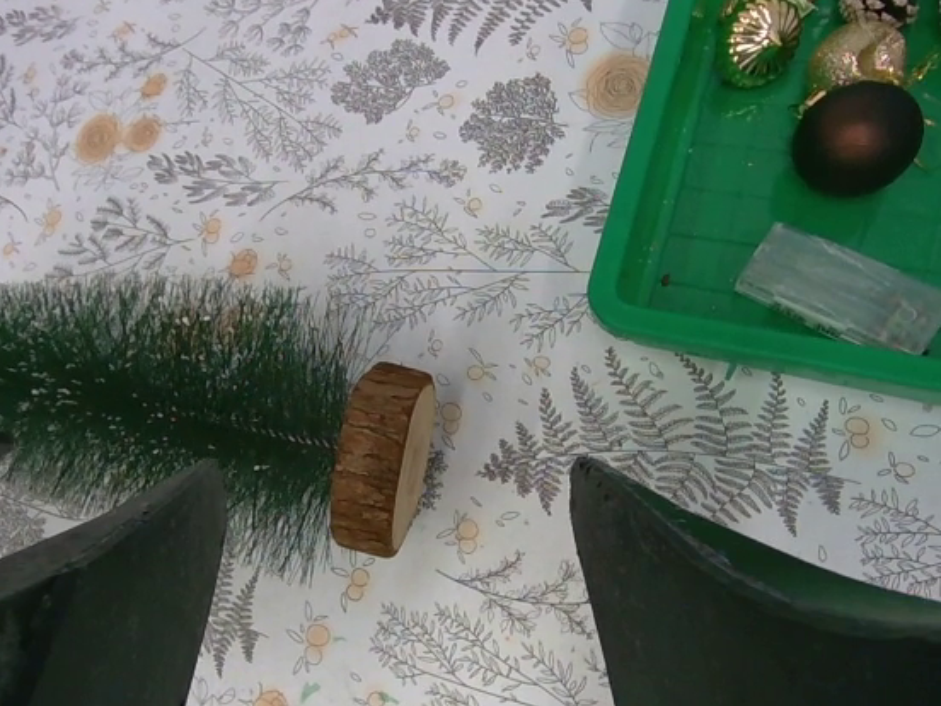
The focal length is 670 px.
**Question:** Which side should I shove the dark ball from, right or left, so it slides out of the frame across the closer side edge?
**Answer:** left

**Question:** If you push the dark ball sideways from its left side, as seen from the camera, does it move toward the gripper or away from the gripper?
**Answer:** away from the gripper

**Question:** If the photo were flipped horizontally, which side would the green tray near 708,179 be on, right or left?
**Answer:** left

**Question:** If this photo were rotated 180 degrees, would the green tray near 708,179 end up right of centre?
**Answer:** no

